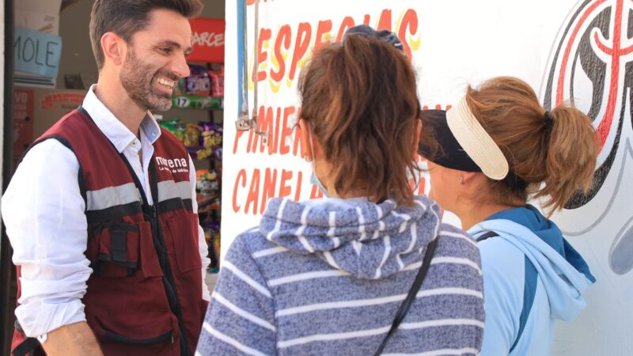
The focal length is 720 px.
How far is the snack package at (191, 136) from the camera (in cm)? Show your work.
Edges: (191, 123), (191, 147)
Physical span ≈ 19.6 cm
Span in pixels = 147 − 123 = 24 px
Distance from the camera = focal length × physical span / span in pixels = 720 × 19.6 / 24 = 588.0 cm
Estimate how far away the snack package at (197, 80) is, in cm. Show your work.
Edges: (198, 65), (198, 95)
Physical span ≈ 24.0 cm
Span in pixels = 95 − 65 = 30 px
Distance from the camera = focal length × physical span / span in pixels = 720 × 24.0 / 30 = 576.0 cm
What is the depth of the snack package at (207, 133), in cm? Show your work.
Edges: (207, 122), (209, 148)
Physical span ≈ 20.9 cm
Span in pixels = √((209 − 207)² + (148 − 122)²) = 26 px
Distance from the camera = focal length × physical span / span in pixels = 720 × 20.9 / 26 = 578.8 cm
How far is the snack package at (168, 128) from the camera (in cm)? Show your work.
Edges: (159, 122), (176, 132)
Physical span ≈ 15.9 cm
Span in pixels = √((176 − 159)² + (132 − 122)²) = 20 px
Distance from the camera = focal length × physical span / span in pixels = 720 × 15.9 / 20 = 572.4 cm
